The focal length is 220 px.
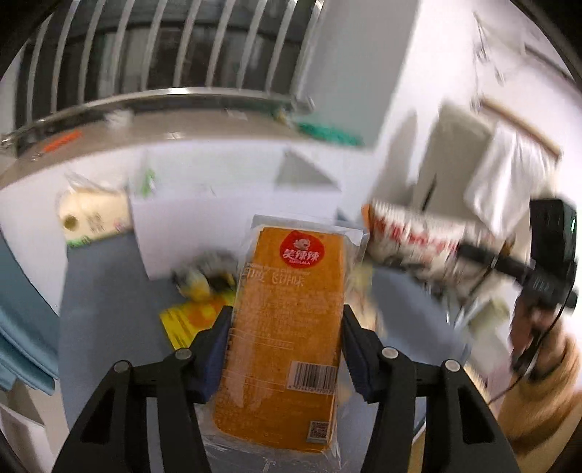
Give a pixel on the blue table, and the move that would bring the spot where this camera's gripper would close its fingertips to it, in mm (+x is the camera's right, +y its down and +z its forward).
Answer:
[109,309], offset (-225, 38, 80)

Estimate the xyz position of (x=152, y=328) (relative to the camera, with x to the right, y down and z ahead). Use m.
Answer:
(-0.157, 0.089, 0.215)

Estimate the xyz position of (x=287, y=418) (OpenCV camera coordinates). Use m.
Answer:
(0.000, 0.073, 0.079)

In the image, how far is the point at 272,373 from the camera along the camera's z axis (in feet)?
0.30

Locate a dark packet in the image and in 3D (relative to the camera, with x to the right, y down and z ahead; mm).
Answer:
[207,277], at (-82, 26, 220)

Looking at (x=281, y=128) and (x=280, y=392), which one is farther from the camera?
(x=281, y=128)

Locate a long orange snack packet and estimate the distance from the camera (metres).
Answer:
(298,277), 0.126 metres

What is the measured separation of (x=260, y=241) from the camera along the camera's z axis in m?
0.14

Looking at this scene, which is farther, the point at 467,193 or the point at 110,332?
the point at 467,193

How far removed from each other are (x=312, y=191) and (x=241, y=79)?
74.8cm

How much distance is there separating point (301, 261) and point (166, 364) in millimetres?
92

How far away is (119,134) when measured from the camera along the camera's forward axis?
0.38 m

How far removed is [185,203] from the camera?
0.22 meters

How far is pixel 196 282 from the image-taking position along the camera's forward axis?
0.21 metres

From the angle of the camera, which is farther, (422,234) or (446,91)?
(446,91)

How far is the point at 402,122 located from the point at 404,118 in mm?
23

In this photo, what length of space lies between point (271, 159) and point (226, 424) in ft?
1.51

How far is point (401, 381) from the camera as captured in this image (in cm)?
6.2

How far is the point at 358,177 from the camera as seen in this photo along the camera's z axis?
76.9 cm

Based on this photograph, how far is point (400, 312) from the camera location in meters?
0.33
